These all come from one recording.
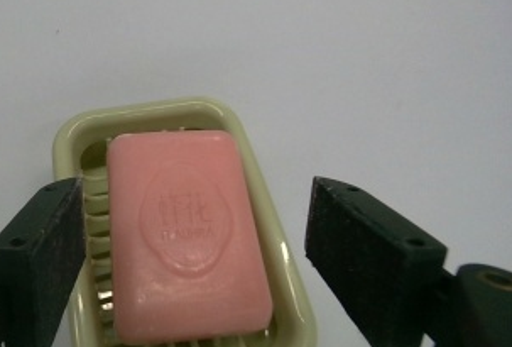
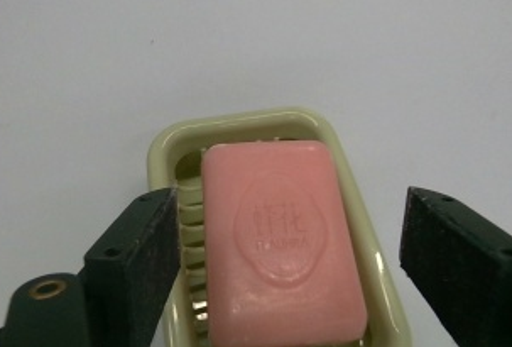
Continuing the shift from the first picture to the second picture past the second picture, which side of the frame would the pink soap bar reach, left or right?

right

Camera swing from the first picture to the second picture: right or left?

left

